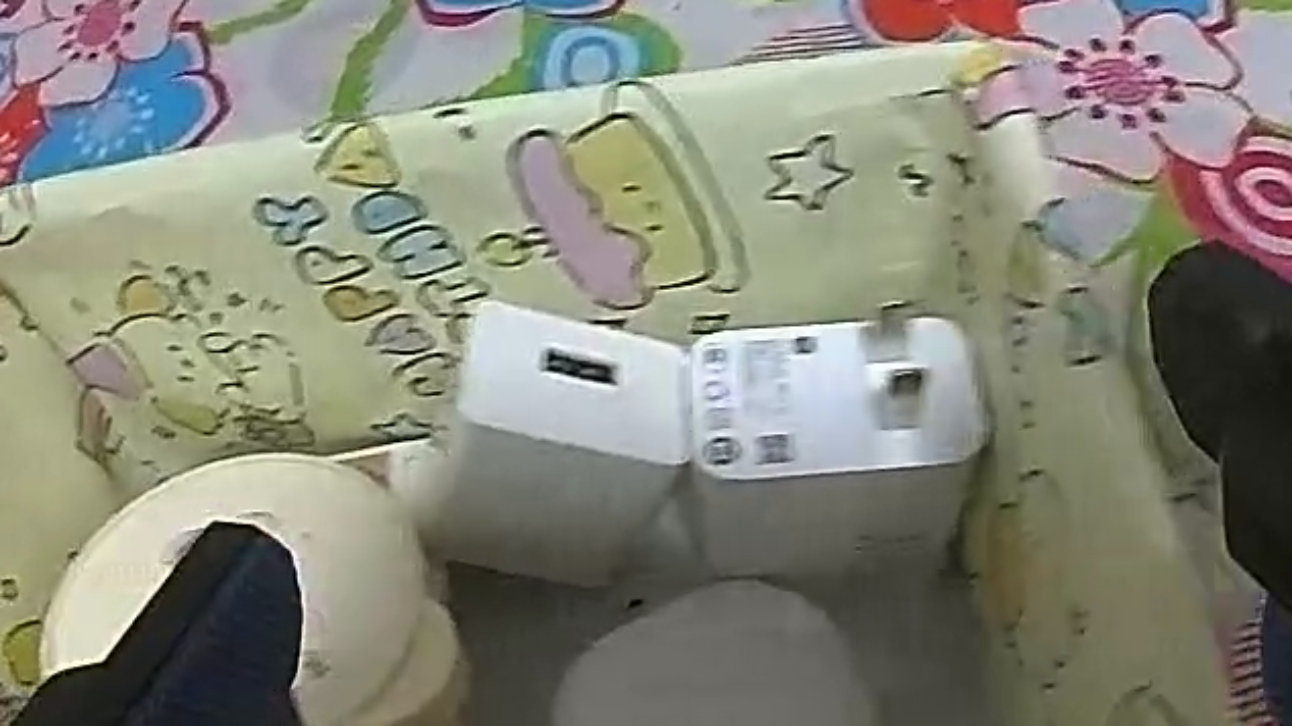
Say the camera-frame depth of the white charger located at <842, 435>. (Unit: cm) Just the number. 19.5
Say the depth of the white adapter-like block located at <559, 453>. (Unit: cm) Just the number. 19.7
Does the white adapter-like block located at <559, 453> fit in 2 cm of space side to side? No
